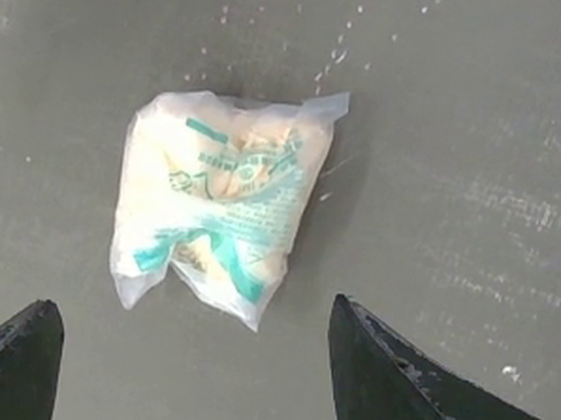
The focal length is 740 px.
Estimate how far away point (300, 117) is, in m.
0.284
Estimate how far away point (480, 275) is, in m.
0.291
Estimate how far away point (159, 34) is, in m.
0.305
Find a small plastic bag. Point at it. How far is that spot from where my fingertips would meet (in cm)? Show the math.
Where the fingertips would meet: pixel (194, 315), depth ≈ 14.9 cm
Small plastic bag: pixel (217, 204), depth ≈ 27.0 cm
Forward = object depth − fingertip depth = 27.0 − 14.9 = 12.1 cm
Right of the fingertips ≈ 0.5 cm
Down from the fingertips ≈ -2.4 cm
Distance = √(forward² + right² + down²) = √(12.1² + 0.5² + (-2.4)²) = 12.3 cm
